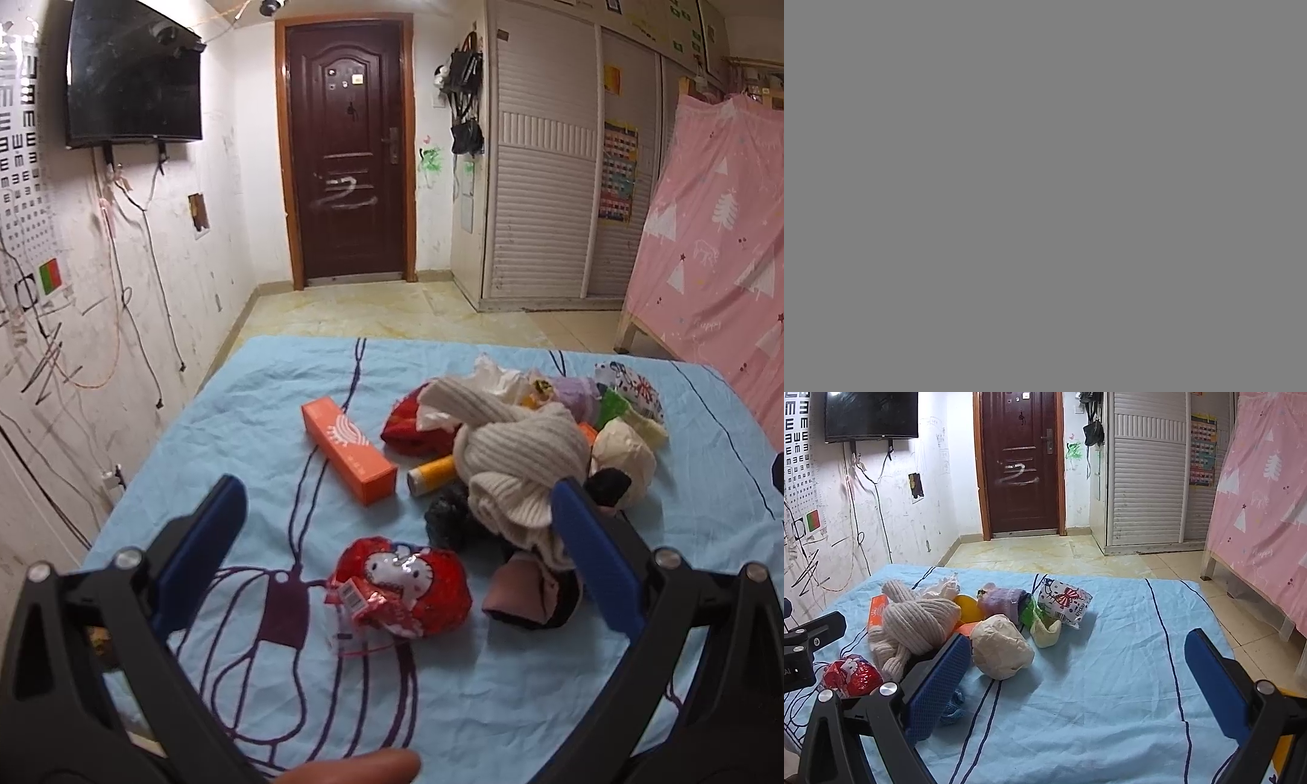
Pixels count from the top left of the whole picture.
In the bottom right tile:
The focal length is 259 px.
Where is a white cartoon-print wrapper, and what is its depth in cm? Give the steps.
Pixel: (1066, 601)
Opposite edges: (1038, 590), (1084, 611)
Apparent size = √((1084 − 1038)² + (611 − 590)²) = 51 px
Actual size ≈ 5.7 cm
Depth = focal length × actual size / apparent size = 259 × 5.7 / 51 = 28.9 cm
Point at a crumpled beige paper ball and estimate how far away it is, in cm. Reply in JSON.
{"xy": [1000, 647], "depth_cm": 20.8}
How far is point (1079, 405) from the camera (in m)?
2.237
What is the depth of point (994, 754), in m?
0.143
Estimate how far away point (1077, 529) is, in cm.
282.8
